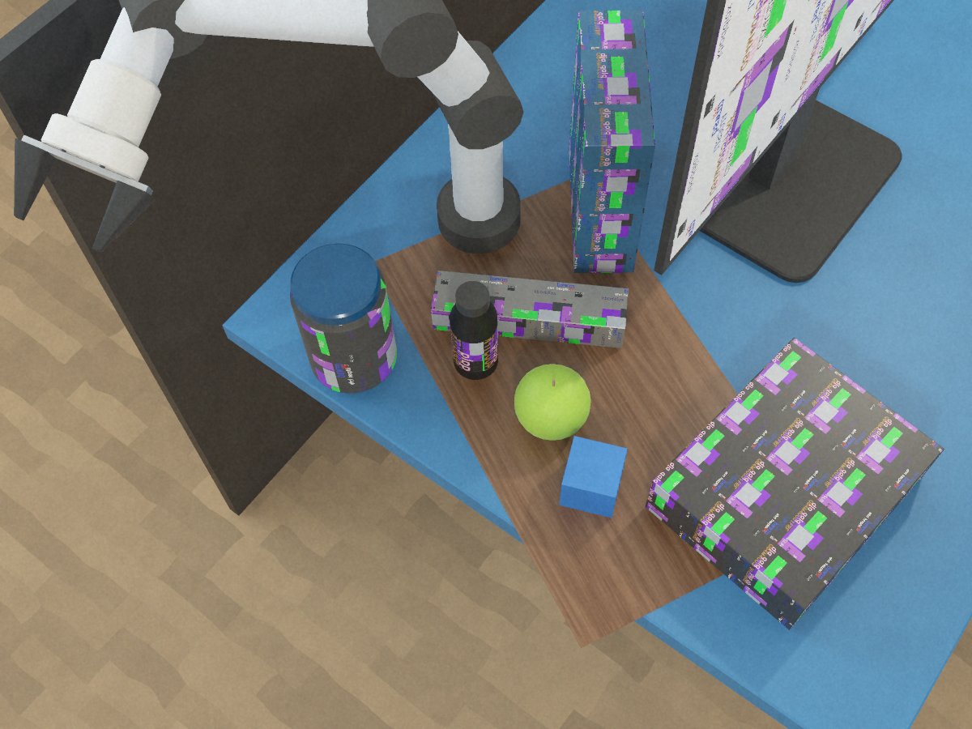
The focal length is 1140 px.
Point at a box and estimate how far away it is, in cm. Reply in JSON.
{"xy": [790, 480], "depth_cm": 97.0}
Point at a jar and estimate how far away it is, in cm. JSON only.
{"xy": [343, 317], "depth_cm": 96.9}
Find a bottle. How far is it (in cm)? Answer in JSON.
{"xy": [474, 331], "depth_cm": 101.6}
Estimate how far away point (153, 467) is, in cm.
190.3
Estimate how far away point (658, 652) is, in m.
1.737
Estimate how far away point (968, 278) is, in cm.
113.7
